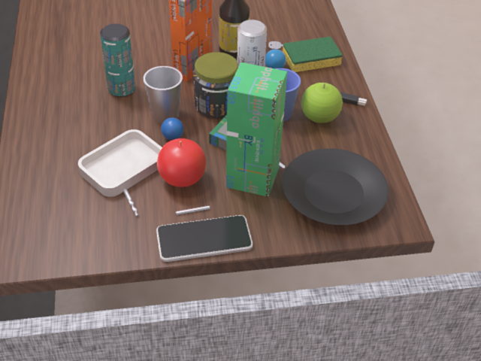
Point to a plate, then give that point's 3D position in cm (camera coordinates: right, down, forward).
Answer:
[335, 186], at (16.0, 1.1, 118.0)

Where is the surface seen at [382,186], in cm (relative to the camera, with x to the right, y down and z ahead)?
(23.7, 1.1, 116.5)

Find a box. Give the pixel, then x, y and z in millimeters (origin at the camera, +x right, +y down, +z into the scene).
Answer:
(255, 128), at (22, -80, 1067)

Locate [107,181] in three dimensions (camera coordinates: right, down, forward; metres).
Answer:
(-0.224, 0.002, 1.177)

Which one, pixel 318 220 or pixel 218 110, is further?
pixel 218 110

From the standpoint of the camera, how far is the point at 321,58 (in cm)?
139.7

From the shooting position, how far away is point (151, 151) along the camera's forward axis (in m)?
1.231

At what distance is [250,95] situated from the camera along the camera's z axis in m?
1.025

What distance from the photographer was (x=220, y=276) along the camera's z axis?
7.044 feet

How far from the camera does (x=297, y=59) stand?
1391mm

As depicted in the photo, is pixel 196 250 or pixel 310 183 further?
pixel 310 183

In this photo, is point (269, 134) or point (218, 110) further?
point (218, 110)

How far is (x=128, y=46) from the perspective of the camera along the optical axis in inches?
49.90

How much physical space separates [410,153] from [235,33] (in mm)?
1334

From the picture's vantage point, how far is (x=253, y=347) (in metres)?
0.775

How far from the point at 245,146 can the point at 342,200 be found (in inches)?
7.58

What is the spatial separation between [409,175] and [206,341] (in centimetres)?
184.2

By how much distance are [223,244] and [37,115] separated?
1.519ft

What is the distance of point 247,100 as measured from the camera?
40.65 inches
